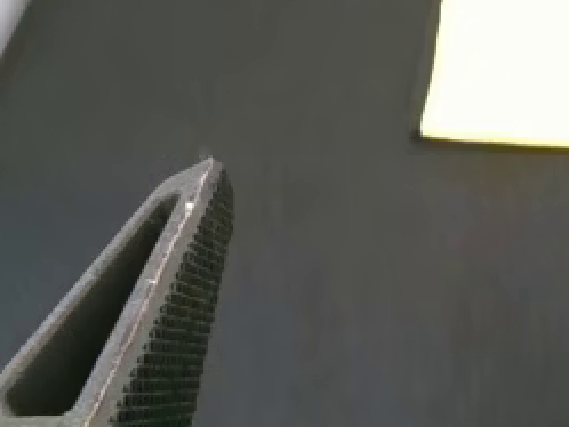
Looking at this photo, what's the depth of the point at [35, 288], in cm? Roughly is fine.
About 41 cm.
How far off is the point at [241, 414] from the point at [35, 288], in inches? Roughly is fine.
About 6 in.
